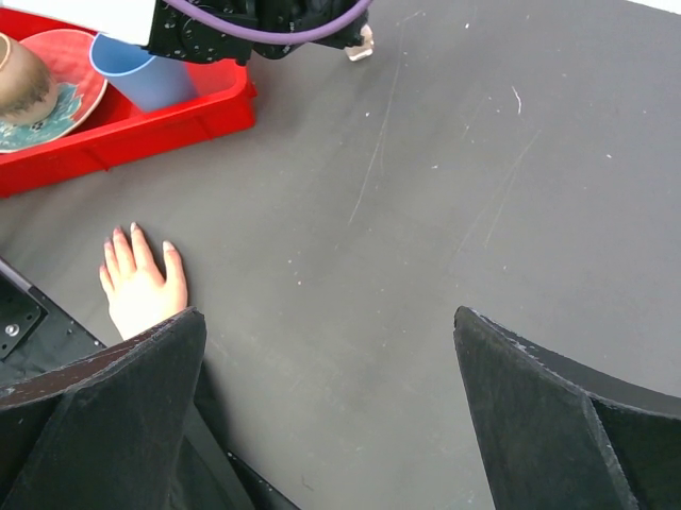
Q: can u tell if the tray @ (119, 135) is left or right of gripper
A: Left.
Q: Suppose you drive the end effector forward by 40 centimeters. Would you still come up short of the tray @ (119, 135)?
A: No.
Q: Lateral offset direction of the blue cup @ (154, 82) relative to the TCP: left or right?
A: Left.
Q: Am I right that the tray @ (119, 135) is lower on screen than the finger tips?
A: No.
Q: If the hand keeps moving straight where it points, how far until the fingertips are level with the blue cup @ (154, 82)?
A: Roughly 35.2 centimeters.
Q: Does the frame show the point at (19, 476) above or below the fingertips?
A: Below.
